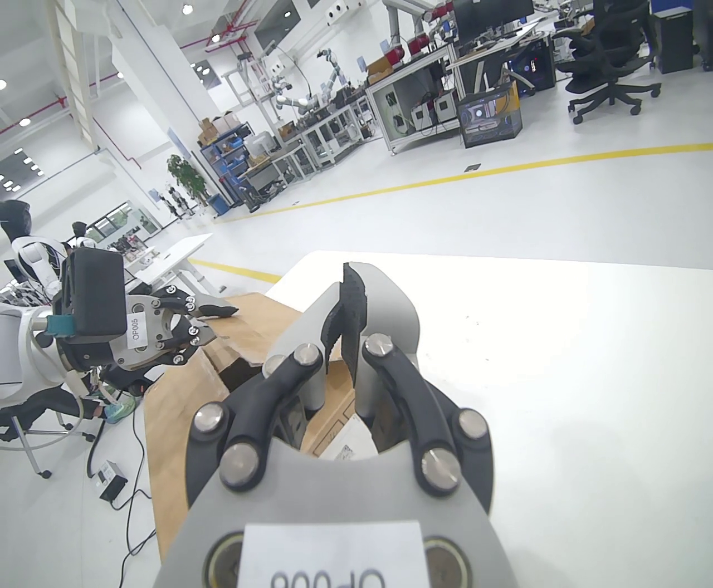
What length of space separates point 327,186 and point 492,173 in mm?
2591

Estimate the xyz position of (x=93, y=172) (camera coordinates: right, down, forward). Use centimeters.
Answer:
(-529.1, -232.7, 532.5)

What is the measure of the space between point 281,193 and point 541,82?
442.8 cm

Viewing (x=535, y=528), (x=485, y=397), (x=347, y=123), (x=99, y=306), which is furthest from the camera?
(x=347, y=123)

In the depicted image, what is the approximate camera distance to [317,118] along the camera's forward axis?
16.105 feet

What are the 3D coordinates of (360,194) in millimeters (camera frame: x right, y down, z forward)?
(164, -1029, 3109)

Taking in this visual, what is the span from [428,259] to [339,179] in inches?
151.23

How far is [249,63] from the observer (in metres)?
4.872

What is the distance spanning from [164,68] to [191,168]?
1.787m

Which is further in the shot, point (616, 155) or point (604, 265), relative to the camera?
point (616, 155)

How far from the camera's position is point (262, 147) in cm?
527.1

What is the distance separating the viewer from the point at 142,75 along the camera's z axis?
4423 mm

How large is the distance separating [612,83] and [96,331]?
3314 mm

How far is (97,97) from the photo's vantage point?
5.067 metres

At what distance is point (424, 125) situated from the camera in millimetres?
3205

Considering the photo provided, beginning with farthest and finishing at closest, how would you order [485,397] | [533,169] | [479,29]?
[479,29], [533,169], [485,397]

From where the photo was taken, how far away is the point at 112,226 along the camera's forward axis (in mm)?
5494

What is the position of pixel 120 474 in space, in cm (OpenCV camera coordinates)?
(-121.2, 103.5, 134.5)

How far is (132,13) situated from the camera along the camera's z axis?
4040 millimetres

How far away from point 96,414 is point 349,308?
2503 millimetres

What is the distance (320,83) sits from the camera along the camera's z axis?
532.4 centimetres

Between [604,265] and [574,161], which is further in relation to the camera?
[574,161]

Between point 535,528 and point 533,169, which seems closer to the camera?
point 535,528
